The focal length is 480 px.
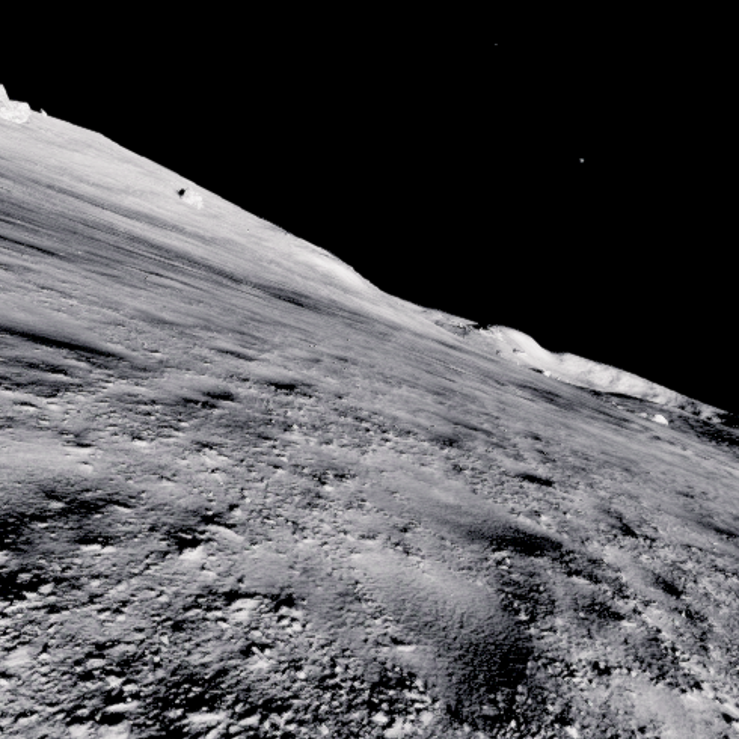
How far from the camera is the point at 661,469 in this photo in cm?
1272

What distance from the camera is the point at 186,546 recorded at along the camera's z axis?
2145mm

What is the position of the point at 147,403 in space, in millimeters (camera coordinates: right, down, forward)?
(-1635, 244, 3534)

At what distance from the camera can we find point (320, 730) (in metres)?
1.55

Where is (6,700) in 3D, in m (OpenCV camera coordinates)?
(-0.93, 0.85, 1.27)

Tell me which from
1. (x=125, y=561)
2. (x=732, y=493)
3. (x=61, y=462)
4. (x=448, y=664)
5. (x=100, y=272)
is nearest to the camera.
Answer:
(x=125, y=561)

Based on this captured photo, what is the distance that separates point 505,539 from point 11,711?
10.4 ft

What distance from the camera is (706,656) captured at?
314 cm

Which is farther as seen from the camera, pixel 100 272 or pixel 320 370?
pixel 100 272

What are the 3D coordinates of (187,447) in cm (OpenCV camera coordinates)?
(-117, 49, 310)

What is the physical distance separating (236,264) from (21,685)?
36137mm

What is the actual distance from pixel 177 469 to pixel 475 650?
180 cm

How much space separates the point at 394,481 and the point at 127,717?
277 cm

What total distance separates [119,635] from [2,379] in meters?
2.20

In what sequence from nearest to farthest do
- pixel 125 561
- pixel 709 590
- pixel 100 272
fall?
pixel 125 561 → pixel 709 590 → pixel 100 272

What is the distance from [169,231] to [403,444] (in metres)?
41.1

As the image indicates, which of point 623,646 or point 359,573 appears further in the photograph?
point 623,646

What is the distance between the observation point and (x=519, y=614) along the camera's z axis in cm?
272

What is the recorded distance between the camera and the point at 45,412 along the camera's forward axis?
9.20 ft

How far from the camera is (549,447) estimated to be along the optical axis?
9.07 metres

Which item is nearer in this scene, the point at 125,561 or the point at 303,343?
the point at 125,561

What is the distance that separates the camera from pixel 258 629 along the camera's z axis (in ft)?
6.07

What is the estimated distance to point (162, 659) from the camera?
1.56m
